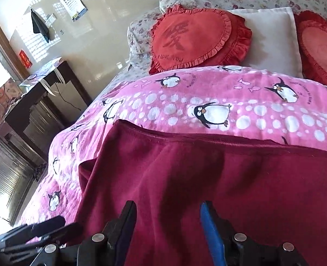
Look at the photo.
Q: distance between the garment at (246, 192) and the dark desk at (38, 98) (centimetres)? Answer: 162.1
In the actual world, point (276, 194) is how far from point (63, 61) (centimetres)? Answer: 181.8
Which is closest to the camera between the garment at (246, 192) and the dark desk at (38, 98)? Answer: garment
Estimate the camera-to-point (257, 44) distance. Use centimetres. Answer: 43.2
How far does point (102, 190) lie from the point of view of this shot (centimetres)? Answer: 19.4
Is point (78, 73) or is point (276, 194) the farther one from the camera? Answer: point (78, 73)
